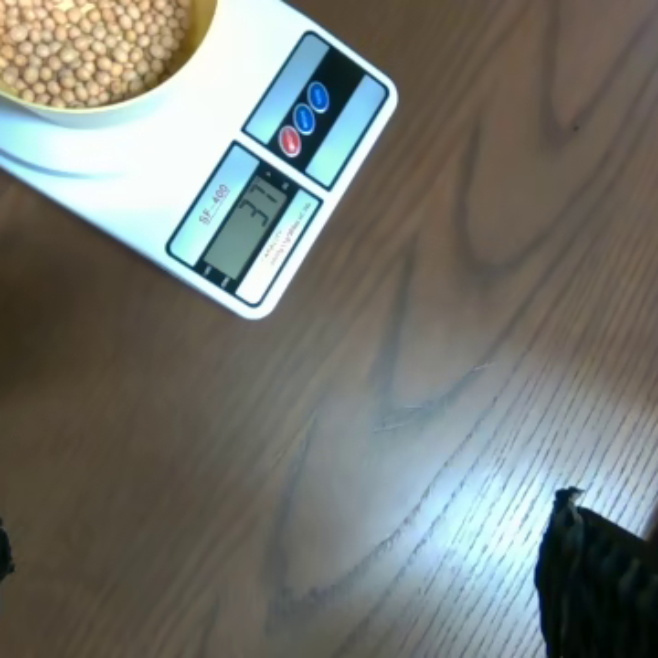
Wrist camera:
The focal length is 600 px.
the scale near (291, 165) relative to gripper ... 1 cm to the right; 1 cm up; 24 cm forward
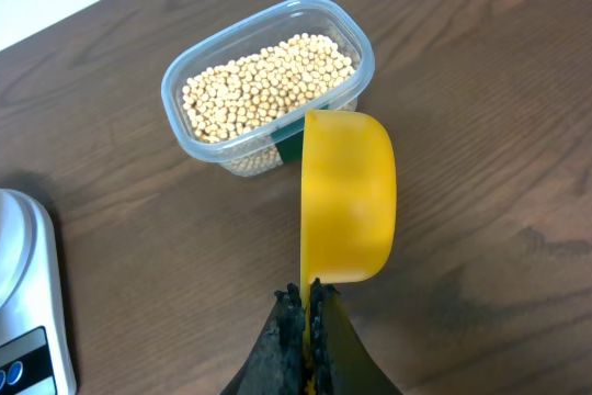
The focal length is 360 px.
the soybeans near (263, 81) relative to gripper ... 3 cm to the left; 4 cm up; 23 cm forward
